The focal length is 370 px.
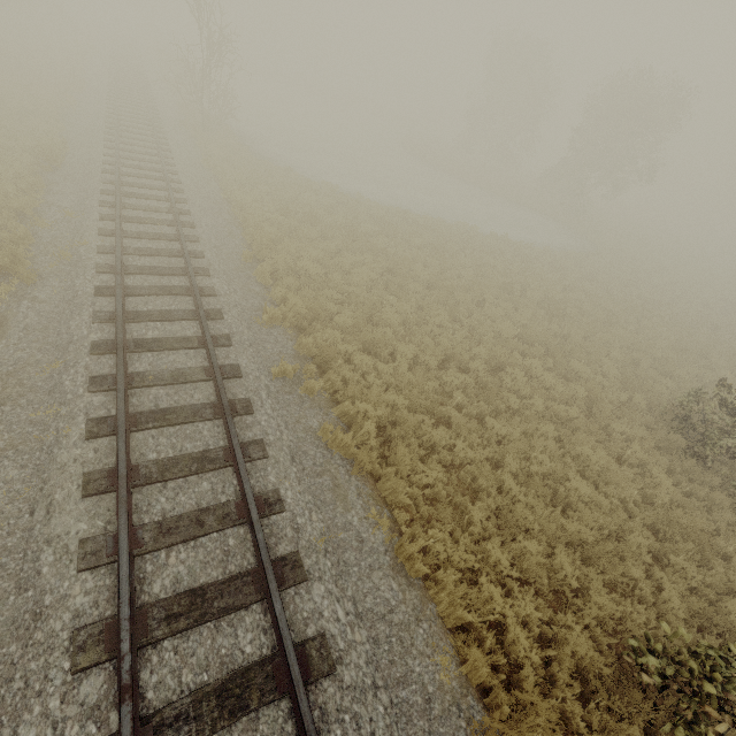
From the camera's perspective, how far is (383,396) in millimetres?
8195

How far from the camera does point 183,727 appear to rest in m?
3.59

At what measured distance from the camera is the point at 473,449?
8.32m

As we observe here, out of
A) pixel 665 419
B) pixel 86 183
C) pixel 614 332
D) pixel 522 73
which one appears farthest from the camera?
pixel 522 73

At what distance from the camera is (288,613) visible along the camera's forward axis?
4582 mm

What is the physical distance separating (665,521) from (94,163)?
2034 centimetres

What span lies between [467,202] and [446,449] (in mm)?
26828

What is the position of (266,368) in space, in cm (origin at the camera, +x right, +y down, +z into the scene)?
(-221, 1, 798)

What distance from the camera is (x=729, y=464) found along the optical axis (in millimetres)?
10164

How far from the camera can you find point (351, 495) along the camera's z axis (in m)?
6.30

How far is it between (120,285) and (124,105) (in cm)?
1949

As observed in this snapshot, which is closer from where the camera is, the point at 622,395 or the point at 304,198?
the point at 622,395

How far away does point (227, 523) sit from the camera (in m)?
5.14

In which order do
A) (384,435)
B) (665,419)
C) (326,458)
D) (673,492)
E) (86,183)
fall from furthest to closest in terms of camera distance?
1. (86,183)
2. (665,419)
3. (673,492)
4. (384,435)
5. (326,458)

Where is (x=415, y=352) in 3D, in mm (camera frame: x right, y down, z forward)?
(1325, -431, 10219)

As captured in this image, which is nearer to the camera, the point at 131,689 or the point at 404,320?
the point at 131,689

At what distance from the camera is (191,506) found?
523 centimetres

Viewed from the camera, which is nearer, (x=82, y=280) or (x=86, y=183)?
(x=82, y=280)

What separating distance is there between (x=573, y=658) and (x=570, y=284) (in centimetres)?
1728

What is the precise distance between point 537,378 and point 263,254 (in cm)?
977

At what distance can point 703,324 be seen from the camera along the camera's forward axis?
20000mm
